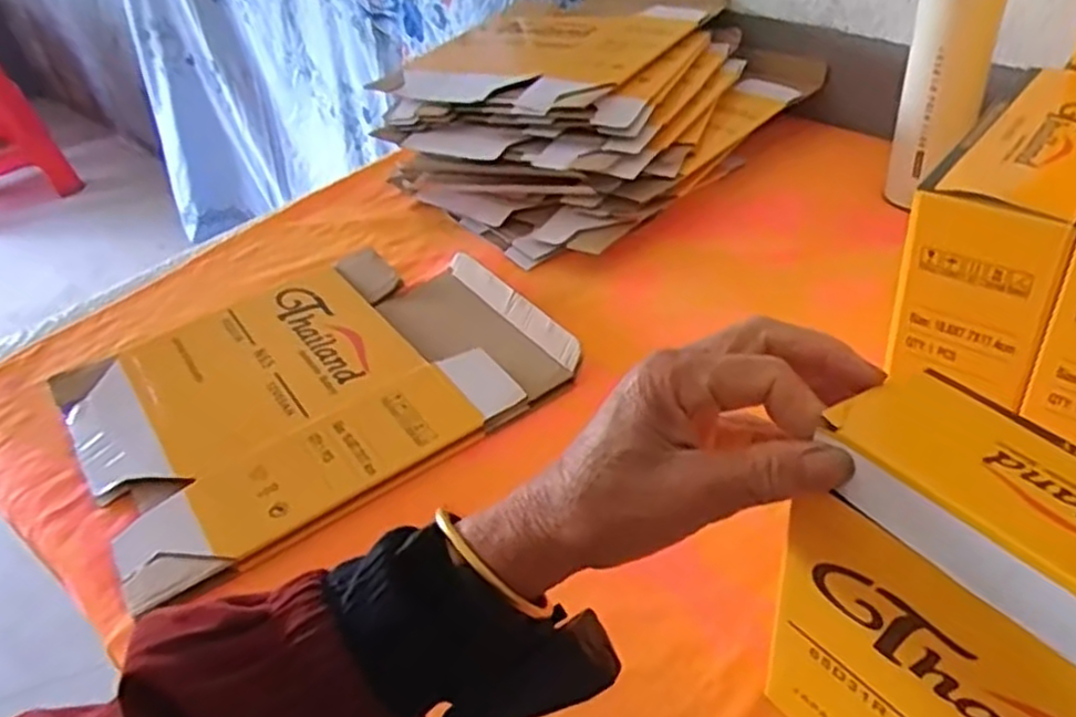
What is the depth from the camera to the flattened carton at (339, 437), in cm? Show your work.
Edge pixels: (112, 559), (570, 332)
Actual size parallel to the image plane ≈ 39.0 cm
Size in the image = √((570 - 112)² + (559 - 332)²) = 511 px
Focal length ≈ 800 px
Distance from the camera = focal length × actual size / size in the image = 800 × 39.0 / 511 = 61.1 cm
